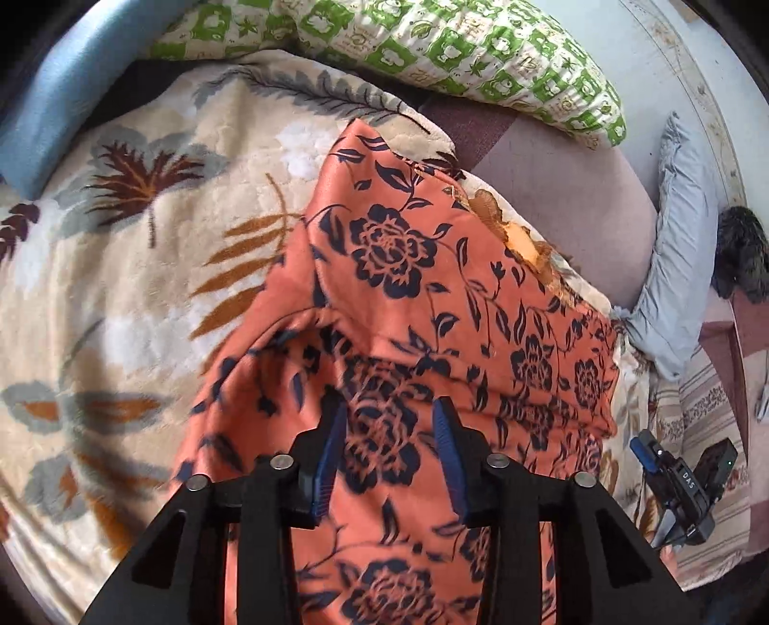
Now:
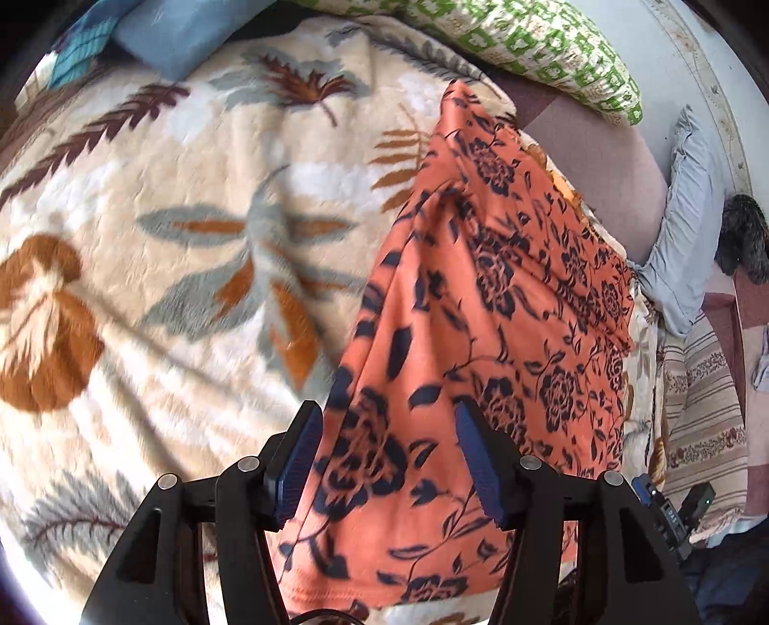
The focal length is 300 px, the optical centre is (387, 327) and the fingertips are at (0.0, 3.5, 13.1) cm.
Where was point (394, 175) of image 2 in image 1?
[228, 306]
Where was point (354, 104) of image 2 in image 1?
[193, 195]
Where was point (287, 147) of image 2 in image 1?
[101, 293]
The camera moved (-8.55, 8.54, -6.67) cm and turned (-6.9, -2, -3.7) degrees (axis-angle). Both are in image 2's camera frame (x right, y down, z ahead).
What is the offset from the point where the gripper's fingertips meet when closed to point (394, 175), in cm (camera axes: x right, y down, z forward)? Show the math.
In image 1: (228, 306)
Lens distortion: too large to triangulate
Depth by eye ≈ 20.9 cm
Right of the camera ≈ 0.6 cm
Down from the camera ≈ -11.7 cm
Offset = (right, down, depth) - fingertips = (0.6, -11.7, 20.9) - (0.0, 3.5, 13.1) = (0.6, -15.2, 7.8) cm
Between the fingers? no
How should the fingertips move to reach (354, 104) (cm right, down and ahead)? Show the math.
In image 1: (193, 195)
Lens distortion: too large to triangulate
Depth by eye ≈ 20.7 cm
Right of the camera ≈ -2.9 cm
Down from the camera ≈ -19.5 cm
Offset = (right, down, depth) - fingertips = (-2.9, -19.5, 20.7) - (0.0, 3.5, 13.1) = (-2.9, -23.0, 7.6) cm
Between the fingers? no
